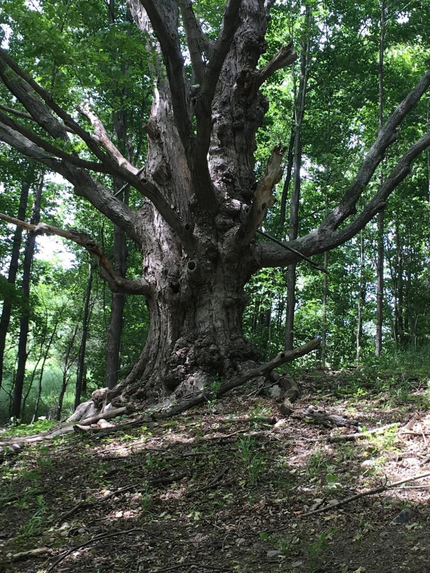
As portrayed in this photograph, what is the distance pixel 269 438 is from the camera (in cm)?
438

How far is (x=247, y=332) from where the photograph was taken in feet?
63.0

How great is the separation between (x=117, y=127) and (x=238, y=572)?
543 inches

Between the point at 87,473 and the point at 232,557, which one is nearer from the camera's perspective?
the point at 232,557

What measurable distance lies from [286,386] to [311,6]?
36.1ft

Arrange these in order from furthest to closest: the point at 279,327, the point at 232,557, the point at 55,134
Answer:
1. the point at 279,327
2. the point at 55,134
3. the point at 232,557

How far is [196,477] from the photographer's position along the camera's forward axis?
3908 mm

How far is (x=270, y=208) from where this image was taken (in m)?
20.6

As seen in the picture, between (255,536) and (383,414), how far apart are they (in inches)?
85.0

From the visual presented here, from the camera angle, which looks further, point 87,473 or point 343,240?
point 343,240

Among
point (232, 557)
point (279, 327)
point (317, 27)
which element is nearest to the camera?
point (232, 557)

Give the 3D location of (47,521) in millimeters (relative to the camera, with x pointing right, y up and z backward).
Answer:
(-1218, -1712, -3445)

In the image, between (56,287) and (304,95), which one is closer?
(304,95)

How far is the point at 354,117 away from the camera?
16.5 m

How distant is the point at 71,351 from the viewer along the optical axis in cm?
2781

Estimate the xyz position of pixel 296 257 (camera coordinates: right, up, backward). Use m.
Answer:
(1.29, 0.46, -7.47)

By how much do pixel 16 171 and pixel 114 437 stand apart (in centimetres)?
1325

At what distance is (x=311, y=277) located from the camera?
1847cm

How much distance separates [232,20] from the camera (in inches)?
165

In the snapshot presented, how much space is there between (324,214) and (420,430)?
46.4 ft

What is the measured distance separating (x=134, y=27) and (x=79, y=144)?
1.93 m

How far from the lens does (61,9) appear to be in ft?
17.6

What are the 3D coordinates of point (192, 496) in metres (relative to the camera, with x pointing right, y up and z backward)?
(-0.17, -1.61, -3.61)
